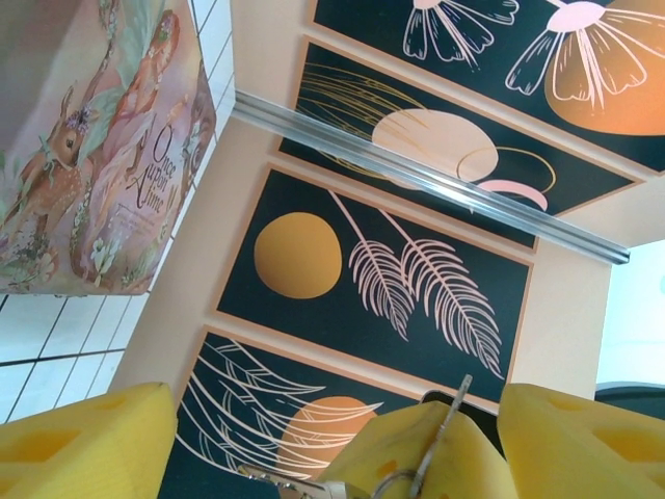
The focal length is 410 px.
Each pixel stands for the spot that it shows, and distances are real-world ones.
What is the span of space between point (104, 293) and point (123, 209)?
6.1 cm

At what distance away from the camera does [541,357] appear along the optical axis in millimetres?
881

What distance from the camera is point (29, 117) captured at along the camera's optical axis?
143 mm

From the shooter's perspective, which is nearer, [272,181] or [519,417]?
[519,417]

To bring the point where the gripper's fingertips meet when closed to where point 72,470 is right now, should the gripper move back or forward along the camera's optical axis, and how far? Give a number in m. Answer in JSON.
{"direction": "back", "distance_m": 0.034}

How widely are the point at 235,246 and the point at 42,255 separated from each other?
0.626 meters

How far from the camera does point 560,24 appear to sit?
48.6cm

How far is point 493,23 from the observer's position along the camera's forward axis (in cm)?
51.2

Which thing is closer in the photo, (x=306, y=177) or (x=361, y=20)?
(x=361, y=20)

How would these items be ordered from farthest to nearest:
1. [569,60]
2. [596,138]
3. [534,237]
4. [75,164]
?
[534,237]
[596,138]
[569,60]
[75,164]

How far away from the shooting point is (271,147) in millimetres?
861

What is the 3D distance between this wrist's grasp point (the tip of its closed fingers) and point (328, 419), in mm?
740

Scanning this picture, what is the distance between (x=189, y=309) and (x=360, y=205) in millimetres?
400

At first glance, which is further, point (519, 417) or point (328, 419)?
point (328, 419)

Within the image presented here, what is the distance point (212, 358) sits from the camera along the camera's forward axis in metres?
0.756

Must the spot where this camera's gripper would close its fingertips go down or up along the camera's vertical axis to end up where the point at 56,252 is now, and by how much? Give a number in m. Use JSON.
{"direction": "up", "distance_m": 0.034}

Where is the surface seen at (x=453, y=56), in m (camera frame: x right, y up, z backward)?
(0.176, 0.279, -0.583)

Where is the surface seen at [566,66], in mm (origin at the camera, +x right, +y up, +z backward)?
(312, 245, -537)

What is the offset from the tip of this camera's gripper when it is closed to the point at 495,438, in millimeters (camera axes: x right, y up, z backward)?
(68, -44, -77)

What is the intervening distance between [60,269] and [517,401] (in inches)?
8.35

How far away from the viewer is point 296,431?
0.762 m

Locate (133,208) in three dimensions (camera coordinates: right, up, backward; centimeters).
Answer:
(-12.9, 2.9, -26.9)

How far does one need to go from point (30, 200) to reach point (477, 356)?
0.850m

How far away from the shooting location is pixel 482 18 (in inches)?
20.10

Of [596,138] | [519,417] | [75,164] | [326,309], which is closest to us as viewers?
[519,417]

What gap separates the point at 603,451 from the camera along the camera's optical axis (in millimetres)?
62

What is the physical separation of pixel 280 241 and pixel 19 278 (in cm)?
65.7
